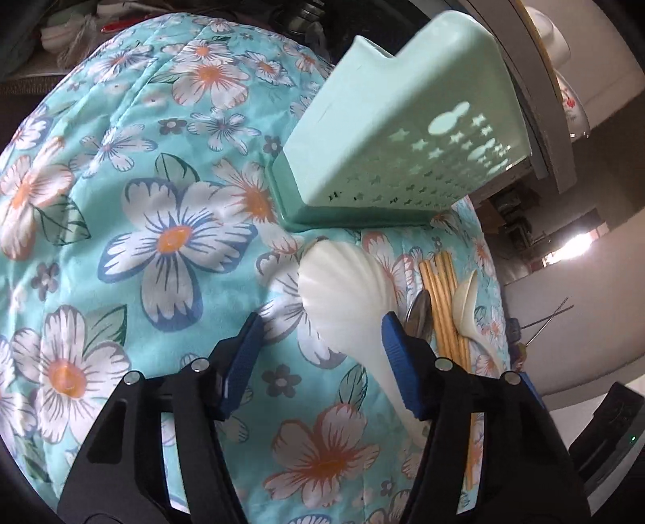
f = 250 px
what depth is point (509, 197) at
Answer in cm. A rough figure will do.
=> It's roughly 335 centimetres from the lens.
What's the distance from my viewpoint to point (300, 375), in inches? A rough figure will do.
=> 5 inches or so.
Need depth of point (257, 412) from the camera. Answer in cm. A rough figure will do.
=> 10 centimetres.
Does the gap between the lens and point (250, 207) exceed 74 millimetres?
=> Yes
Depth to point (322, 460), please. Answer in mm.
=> Somewhere near 99 millimetres.
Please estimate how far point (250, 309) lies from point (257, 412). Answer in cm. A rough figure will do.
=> roughly 5 centimetres
